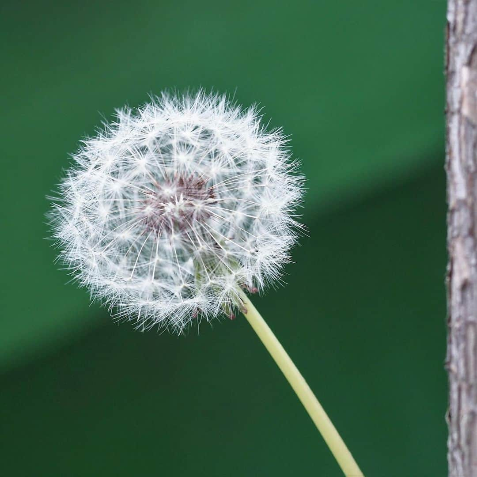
(1) For this image, is the dandelion seed at (178, 210) less than 6cm away from the camera?
Solution: no
(2) For this image, is the spot at (209, 144) less than 7cm away from the camera?
Solution: no
(3) For this image, is the spot at (463, 148) less than 4.8cm away from the camera?
Solution: no
(4) For this image, is the spot at (207, 251) less than 8cm away from the camera?
Solution: no
